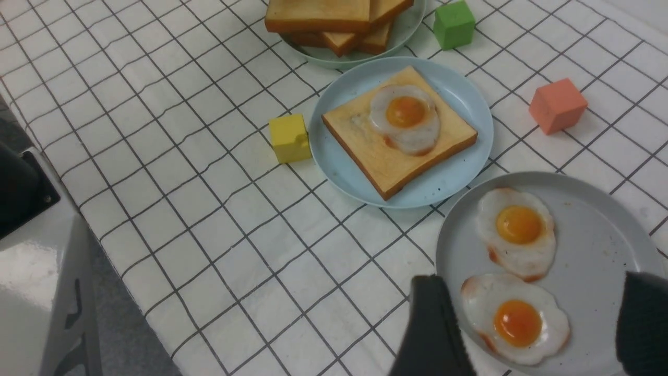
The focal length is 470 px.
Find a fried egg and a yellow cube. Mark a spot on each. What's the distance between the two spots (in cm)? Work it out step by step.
Fried egg: at (404, 118), depth ≈ 47.9 cm
Yellow cube: at (289, 138), depth ≈ 47.2 cm
Offset across the image ≈ 11.7 cm
Depth offset = 47.9 − 47.2 = 0.7 cm
Distance = √(offset across the image² + depth offset²) = √(11.7² + 0.7²) = 11.7 cm
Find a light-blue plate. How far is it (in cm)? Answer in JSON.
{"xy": [454, 178], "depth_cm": 47.0}
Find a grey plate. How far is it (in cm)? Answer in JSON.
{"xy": [600, 234], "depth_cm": 43.0}
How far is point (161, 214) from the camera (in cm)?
48.4
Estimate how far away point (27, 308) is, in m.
0.476
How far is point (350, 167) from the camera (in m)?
0.487
